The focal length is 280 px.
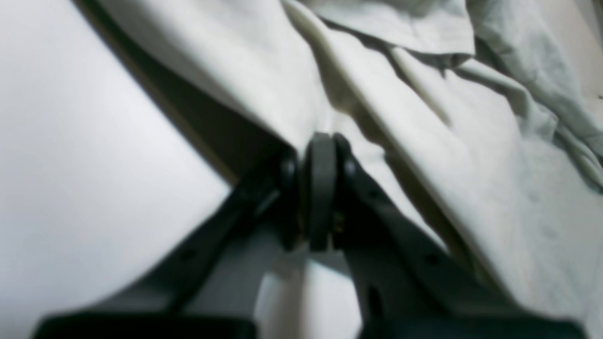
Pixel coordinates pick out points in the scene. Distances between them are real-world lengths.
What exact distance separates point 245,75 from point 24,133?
0.064 m

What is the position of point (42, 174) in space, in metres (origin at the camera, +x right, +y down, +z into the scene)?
(-0.072, 0.001, 0.080)

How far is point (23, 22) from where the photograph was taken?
81 mm

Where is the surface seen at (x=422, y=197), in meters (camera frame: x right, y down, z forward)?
(0.063, 0.015, 0.145)

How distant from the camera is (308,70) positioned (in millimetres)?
118

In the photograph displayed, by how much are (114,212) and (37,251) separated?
0.79 inches

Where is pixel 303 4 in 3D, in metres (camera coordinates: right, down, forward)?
(0.001, -0.073, 0.123)

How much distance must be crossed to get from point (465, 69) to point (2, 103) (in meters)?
0.214

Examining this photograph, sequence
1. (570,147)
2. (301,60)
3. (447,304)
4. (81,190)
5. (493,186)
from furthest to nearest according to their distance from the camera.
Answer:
(570,147), (493,186), (301,60), (81,190), (447,304)

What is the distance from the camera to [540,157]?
0.218 metres

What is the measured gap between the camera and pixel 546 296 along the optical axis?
0.192m

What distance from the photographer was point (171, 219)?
0.305ft

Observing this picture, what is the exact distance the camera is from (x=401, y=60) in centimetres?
14.4

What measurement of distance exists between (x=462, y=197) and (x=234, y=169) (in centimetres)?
11.8

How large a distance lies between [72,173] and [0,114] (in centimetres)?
2.3

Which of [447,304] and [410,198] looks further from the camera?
[410,198]

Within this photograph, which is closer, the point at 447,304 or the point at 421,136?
the point at 447,304

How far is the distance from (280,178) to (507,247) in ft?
0.518

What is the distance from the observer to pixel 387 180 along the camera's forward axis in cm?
13.6

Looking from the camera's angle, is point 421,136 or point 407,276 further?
point 421,136

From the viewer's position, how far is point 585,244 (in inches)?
9.68

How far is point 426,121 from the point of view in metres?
0.144

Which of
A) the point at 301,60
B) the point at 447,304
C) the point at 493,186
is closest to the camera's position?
the point at 447,304
